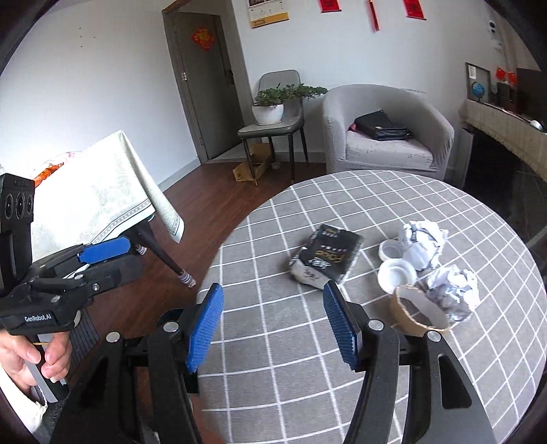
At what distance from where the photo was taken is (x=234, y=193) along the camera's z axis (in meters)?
1.53

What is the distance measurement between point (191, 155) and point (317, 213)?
7.516 feet

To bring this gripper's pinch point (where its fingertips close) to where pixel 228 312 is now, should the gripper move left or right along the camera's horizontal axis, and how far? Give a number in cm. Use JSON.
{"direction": "left", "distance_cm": 4.5}

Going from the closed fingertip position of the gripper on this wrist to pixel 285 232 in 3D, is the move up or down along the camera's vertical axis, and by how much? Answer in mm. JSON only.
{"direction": "up", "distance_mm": 34}

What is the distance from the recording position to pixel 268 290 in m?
0.21

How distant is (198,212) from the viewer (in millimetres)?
1423

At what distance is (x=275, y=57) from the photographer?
123.2cm

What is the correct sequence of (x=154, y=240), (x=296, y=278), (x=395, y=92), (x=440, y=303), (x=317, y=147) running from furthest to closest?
(x=317, y=147), (x=395, y=92), (x=154, y=240), (x=296, y=278), (x=440, y=303)

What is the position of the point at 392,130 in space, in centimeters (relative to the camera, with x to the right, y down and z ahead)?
(67.6, -56.4, 94.9)

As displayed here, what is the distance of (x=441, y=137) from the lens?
0.70 meters

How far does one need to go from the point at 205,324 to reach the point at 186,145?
2416 mm

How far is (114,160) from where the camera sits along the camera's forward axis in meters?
0.45

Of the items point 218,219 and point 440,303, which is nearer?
point 440,303

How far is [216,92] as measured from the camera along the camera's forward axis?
213.6cm

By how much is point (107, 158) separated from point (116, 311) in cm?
82.1

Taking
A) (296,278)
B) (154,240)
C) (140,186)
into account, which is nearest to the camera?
(296,278)

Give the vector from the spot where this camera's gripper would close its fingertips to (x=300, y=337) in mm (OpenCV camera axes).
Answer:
(22, 54, 32)

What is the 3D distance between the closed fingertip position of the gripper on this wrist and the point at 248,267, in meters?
0.11

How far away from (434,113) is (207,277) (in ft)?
4.10

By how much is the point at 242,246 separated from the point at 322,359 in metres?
0.17

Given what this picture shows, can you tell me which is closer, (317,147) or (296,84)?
(296,84)

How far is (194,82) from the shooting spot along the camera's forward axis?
1.83 m

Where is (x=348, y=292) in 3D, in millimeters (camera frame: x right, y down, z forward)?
(73, 59, 187)

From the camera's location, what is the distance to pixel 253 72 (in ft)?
4.53

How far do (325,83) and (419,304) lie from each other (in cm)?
161.4

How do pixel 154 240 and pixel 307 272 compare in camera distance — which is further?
pixel 154 240

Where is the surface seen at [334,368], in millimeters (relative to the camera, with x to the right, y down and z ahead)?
(48, 108, 134)
